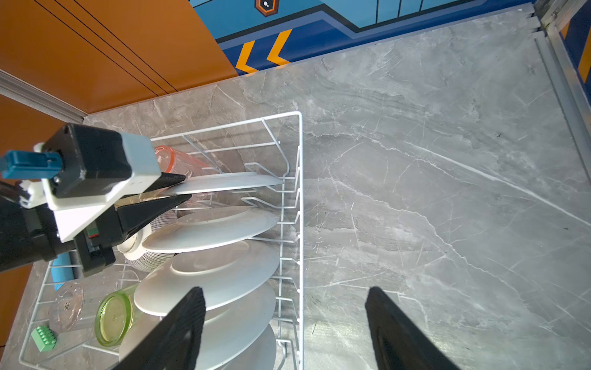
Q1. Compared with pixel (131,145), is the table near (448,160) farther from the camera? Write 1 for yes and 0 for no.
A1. 1

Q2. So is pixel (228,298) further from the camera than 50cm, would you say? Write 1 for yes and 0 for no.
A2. 0

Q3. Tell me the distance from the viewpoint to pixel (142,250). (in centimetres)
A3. Its depth is about 34.6cm.

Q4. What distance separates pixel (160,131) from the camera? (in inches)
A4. 21.0in, roughly.

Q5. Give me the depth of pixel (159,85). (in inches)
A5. It's about 22.5in away.

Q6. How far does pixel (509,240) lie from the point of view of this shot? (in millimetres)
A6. Approximately 258mm.

